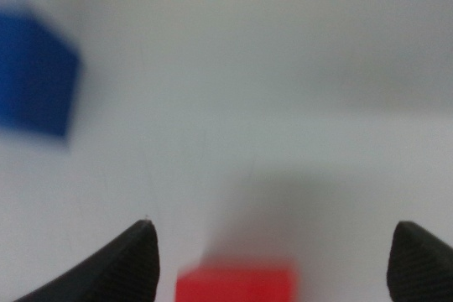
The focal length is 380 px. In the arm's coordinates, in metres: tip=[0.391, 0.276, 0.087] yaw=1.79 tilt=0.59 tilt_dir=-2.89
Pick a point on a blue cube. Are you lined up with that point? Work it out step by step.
Blue cube: pixel (25, 80)
Where the gripper would land: (266, 252)
Offset right in the picture ≈ -0.106 m
Offset up in the picture ≈ 0.074 m
Picture right, in the arm's axes = (cos(yaw), sin(yaw)) = (cos(1.79), sin(1.79)) = (-0.217, 0.976)
Picture up, in the arm's axes = (-sin(yaw), cos(yaw)) = (-0.976, -0.217)
Move = offset right · picture right + offset up · picture up = -0.106 · (-0.217, 0.976) + 0.074 · (-0.976, -0.217) = (-0.049, -0.120) m
New position = tip + move = (0.391, 0.276) + (-0.049, -0.120) = (0.342, 0.156) m
Distance to move = √((-0.049)² + (-0.120)²) = 0.130 m
Lined up (within 0.02 m)? 0.130 ≥ 0.02, so no
